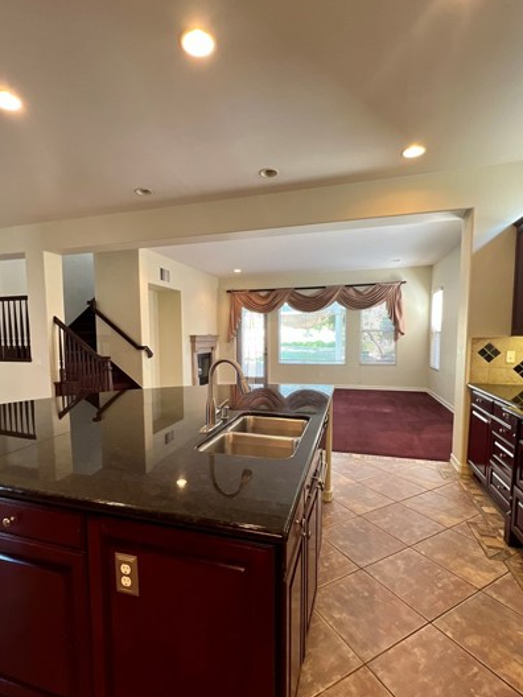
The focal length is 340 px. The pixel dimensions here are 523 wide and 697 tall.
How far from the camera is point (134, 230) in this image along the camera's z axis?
404 cm

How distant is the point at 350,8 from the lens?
162cm

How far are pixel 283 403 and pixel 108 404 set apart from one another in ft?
3.79

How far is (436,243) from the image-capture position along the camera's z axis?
18.9 feet

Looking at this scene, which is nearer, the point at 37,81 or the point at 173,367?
the point at 37,81

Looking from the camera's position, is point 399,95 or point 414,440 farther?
point 414,440

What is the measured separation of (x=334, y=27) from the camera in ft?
5.62

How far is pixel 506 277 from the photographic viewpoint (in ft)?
10.5

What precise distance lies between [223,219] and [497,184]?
2.52m

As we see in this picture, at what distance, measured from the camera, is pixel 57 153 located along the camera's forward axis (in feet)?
9.08

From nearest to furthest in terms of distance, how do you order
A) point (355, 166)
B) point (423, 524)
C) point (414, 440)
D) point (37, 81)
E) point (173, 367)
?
point (37, 81)
point (423, 524)
point (355, 166)
point (414, 440)
point (173, 367)

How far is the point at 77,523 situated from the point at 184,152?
9.02 ft

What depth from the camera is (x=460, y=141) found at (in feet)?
8.90

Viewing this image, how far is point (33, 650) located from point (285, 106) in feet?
9.60

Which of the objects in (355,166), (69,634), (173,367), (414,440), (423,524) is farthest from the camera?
(173,367)

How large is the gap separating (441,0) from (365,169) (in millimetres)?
1541

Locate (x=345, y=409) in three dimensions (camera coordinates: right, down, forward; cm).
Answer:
(147, 111, 609)

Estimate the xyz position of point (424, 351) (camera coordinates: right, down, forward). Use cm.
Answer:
(363, 11, 782)

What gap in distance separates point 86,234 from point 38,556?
13.4ft

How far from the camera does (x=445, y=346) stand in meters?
6.43

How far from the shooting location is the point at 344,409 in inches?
240

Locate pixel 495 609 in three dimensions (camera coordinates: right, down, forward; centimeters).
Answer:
(116, 130, 169)

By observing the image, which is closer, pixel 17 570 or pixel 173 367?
pixel 17 570
